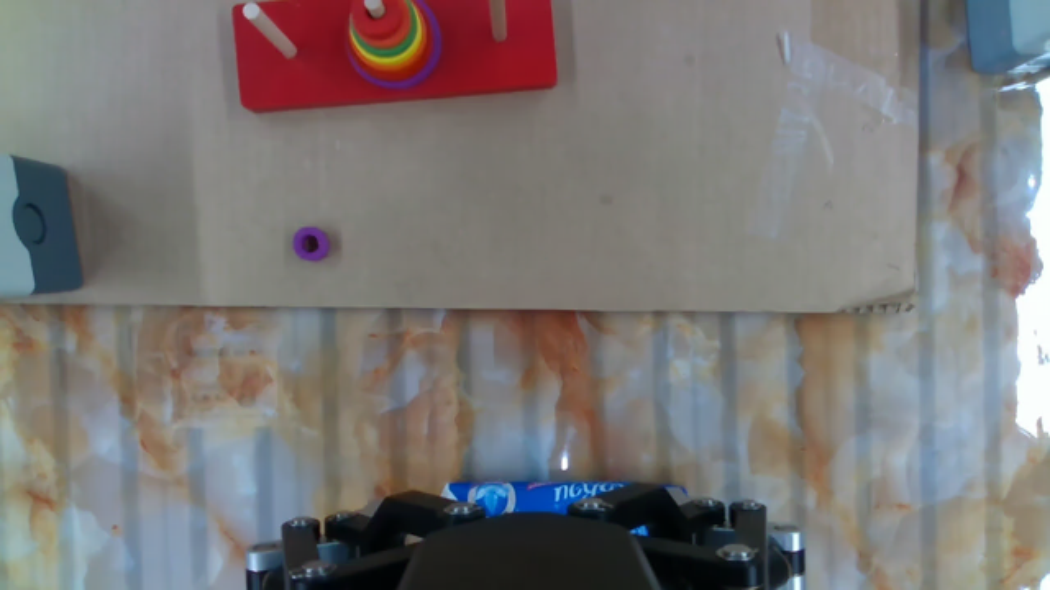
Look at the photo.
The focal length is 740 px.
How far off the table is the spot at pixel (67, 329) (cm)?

0.0 centimeters

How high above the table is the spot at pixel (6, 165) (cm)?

5.2 centimeters

